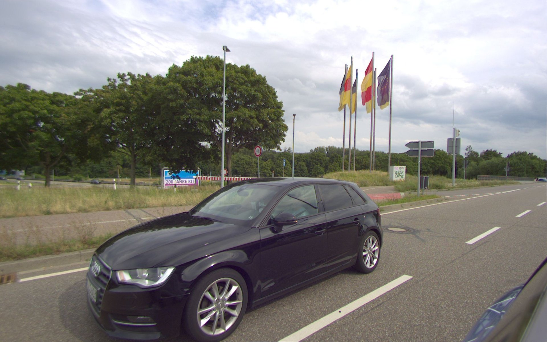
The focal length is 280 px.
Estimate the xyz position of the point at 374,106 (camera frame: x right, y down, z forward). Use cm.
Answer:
(2014, -1140, 5453)

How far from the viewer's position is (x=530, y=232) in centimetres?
712

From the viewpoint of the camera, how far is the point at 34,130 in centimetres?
3257

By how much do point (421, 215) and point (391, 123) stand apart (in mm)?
40022

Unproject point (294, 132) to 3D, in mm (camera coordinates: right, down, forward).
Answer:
(2194, -2980, 25143)

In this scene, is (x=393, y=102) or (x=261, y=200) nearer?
(x=261, y=200)

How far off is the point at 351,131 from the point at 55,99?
41242 millimetres

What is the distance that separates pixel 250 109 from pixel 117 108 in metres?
13.3

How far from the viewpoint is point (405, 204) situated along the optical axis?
12667 mm

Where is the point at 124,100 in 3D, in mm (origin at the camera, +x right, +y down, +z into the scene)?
(-14065, -6314, 27421)

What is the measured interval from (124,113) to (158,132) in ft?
12.7

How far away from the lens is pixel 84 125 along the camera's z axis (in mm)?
30897

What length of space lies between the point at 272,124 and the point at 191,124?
8066mm

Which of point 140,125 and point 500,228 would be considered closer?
point 500,228

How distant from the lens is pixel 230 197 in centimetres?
431

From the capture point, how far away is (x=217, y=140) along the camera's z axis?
2816cm

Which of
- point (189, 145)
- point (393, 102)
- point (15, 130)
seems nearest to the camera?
point (189, 145)

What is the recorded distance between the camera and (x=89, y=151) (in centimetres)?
3939

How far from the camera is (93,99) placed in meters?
28.9

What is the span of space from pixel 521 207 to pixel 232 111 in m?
19.3

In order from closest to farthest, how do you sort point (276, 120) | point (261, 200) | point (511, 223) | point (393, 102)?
point (261, 200) < point (511, 223) < point (276, 120) < point (393, 102)

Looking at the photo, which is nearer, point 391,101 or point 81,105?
point 81,105

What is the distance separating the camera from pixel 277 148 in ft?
95.2
